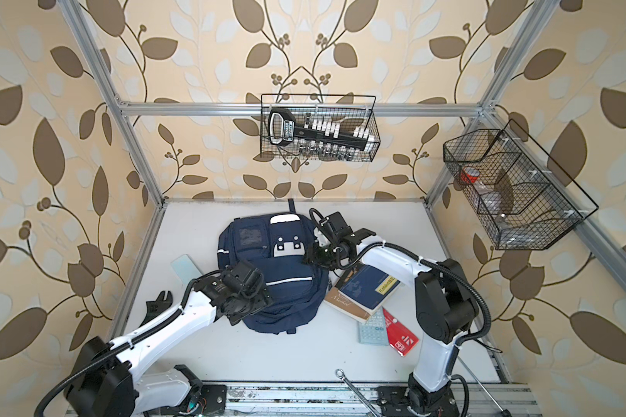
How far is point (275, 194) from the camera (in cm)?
124.8
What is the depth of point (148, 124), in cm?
100.6
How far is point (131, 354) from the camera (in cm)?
43.2
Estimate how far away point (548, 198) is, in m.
0.684
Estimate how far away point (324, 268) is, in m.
0.861
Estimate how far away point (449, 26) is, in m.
0.771
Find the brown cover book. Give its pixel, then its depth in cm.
(337, 301), 91.1 cm
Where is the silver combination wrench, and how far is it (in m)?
(340, 372), 0.797 m
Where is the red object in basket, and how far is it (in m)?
(469, 176), 0.823 m
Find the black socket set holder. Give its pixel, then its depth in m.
(321, 139), 0.876 m
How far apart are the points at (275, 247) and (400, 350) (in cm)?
50.4
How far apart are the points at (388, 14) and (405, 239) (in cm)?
73.5
